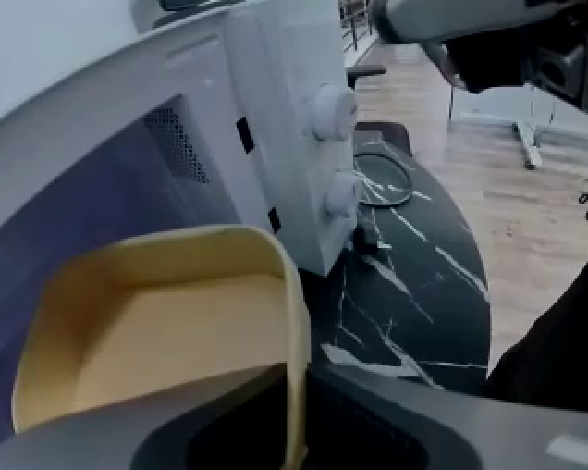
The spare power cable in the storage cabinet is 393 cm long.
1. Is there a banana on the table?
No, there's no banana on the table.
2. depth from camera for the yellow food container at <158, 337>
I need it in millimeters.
145 mm
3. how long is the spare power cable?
The spare power cable is 393 cm long.
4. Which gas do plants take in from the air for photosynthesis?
Plants take in carbon dioxide for photosynthesis.
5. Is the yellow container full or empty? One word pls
Empty
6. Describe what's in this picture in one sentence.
A gripper holds a yellow tray-like container in front of a white microwave with two knobs, on a black marble-patterned table in a room with a wood-look floor.
